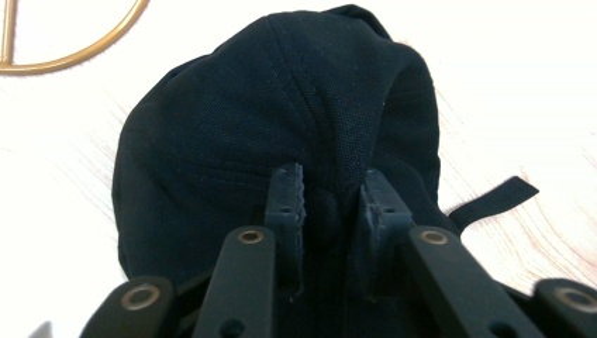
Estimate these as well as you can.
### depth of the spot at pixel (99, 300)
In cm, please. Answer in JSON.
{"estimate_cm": 17.4}

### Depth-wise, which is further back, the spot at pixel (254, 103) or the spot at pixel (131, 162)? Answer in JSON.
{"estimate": "spot at pixel (131, 162)"}

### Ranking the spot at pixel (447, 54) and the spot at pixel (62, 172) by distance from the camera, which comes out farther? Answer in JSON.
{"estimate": "spot at pixel (447, 54)"}

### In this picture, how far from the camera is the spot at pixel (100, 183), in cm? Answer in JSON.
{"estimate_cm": 17.8}

